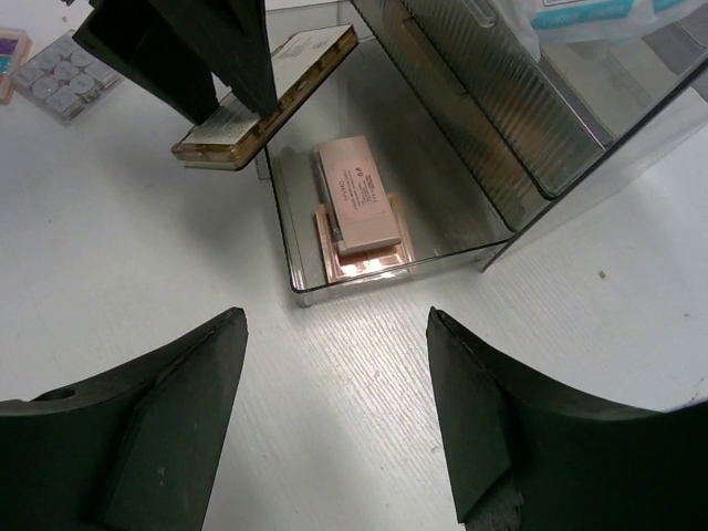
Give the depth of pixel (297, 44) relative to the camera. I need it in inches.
10.9 in

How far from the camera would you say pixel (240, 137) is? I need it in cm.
21.4 cm

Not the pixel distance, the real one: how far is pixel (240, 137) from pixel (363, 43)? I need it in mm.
260 mm

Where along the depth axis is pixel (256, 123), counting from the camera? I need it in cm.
22.0 cm

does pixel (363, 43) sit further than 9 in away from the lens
yes

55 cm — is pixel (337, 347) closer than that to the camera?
yes

